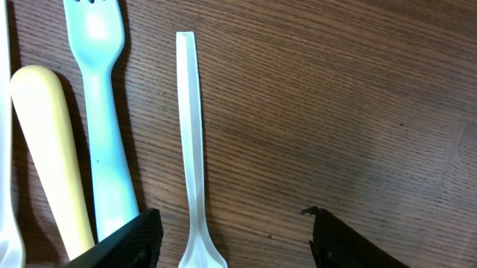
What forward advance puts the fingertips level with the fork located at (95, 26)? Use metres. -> 0.054m
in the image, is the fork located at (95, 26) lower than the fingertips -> no
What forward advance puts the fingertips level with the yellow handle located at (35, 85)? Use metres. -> 0.039m
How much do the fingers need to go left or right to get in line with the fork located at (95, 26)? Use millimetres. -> 68mm left
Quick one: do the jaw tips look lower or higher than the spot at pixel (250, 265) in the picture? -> higher
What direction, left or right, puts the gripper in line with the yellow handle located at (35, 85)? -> left
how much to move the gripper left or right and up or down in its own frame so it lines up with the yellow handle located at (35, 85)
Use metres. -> 0.094m left; 0.044m up
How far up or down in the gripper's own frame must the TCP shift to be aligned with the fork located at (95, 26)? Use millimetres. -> 68mm up
